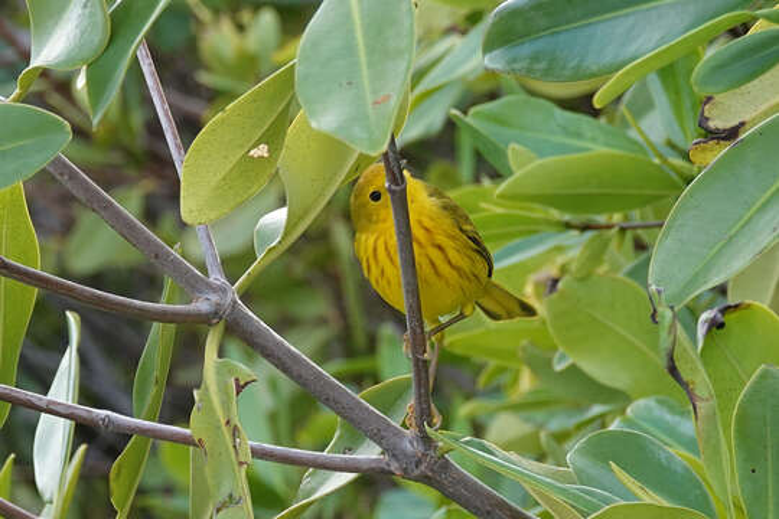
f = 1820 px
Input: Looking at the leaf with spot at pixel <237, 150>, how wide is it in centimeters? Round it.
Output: Approximately 3 cm.
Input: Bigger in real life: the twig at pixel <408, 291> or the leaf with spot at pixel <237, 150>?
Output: The twig.
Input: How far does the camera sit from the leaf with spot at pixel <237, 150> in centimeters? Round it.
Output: Approximately 64 cm.
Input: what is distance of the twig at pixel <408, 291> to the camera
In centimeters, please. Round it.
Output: Approximately 63 cm.
